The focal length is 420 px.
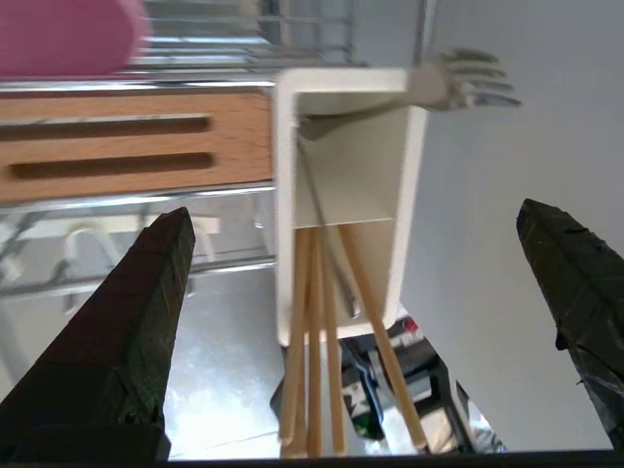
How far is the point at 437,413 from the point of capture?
93.8 centimetres

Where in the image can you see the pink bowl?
[15, 32]

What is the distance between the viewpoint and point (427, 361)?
0.873 meters

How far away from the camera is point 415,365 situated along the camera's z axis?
87.4 centimetres

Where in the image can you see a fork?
(463, 85)

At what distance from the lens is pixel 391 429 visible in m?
0.910

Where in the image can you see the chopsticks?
[314, 355]

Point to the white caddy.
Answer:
(353, 163)

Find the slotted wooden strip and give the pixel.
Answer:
(80, 147)
